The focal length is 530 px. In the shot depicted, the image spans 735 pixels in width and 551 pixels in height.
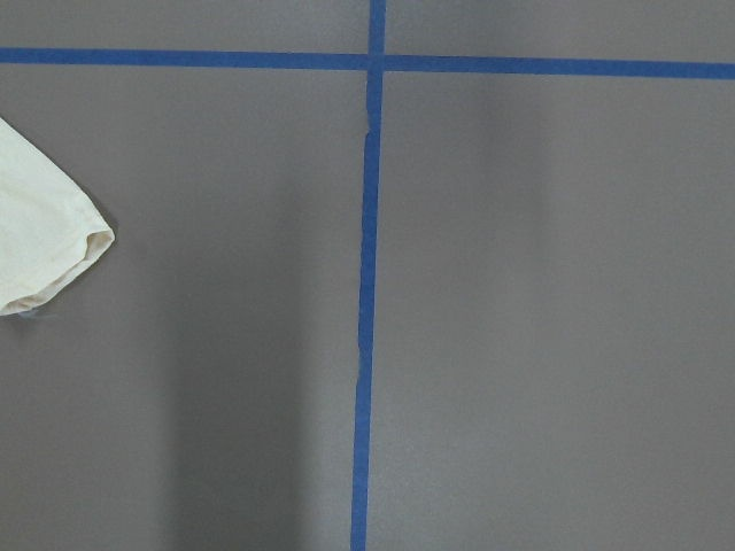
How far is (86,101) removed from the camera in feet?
1.118

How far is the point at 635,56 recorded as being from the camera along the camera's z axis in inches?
13.08

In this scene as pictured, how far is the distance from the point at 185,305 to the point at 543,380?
0.769 feet

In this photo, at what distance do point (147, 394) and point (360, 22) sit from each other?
274mm

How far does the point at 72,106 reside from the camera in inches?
13.43

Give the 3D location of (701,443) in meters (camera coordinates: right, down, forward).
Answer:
(0.212, 0.108, 0.337)

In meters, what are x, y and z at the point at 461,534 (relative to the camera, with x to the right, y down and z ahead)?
(0.059, 0.168, 0.341)

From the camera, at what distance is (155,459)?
345 mm

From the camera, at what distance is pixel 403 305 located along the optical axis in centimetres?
33.9

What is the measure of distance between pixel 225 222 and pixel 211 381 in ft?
0.339

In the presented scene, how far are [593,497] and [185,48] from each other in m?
0.388

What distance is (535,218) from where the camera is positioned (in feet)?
1.102

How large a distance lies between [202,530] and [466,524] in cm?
17.1

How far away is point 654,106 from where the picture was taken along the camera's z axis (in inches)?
13.09

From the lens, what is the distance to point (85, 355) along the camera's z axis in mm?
345

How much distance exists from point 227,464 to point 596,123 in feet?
1.050

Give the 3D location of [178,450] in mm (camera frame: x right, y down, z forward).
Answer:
(-123, 115, 344)

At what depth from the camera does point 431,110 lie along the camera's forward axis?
1.101ft
